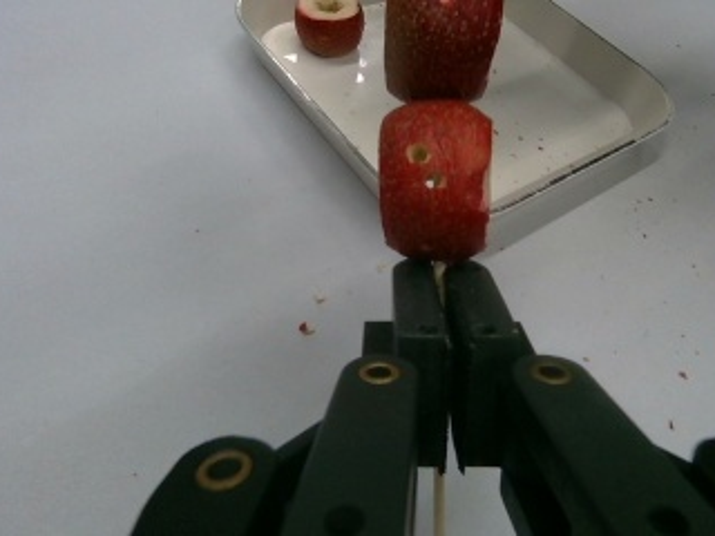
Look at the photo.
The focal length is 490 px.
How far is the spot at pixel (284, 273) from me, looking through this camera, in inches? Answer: Maybe 6.0 inches.
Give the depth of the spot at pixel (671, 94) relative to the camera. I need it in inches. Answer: About 9.4 inches.
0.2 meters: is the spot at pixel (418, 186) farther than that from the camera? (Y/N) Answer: N
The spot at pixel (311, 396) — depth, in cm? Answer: Around 13.1 centimeters.
